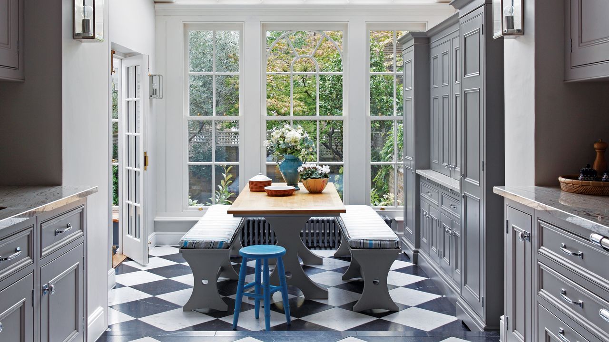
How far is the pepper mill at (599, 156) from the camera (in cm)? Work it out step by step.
Opposite edges: (600, 139), (599, 174)
Actual size ≈ 18.8 cm
Size in pixels = √((600 - 599)² + (174 - 139)²) = 35 px
Focal length ≈ 530 px
Distance from the camera = focal length × actual size / size in pixels = 530 × 18.8 / 35 = 284.7 cm
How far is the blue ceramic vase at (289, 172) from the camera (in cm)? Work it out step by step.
Opposite edges: (295, 156), (295, 189)
Actual size ≈ 31.5 cm
Size in pixels = 189 - 156 = 33 px
Distance from the camera = focal length × actual size / size in pixels = 530 × 31.5 / 33 = 505.9 cm
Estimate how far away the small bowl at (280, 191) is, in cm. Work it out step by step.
Opposite edges: (264, 190), (295, 190)
Actual size ≈ 27.3 cm
Size in pixels = 295 - 264 = 31 px
Distance from the camera = focal length × actual size / size in pixels = 530 × 27.3 / 31 = 466.7 cm
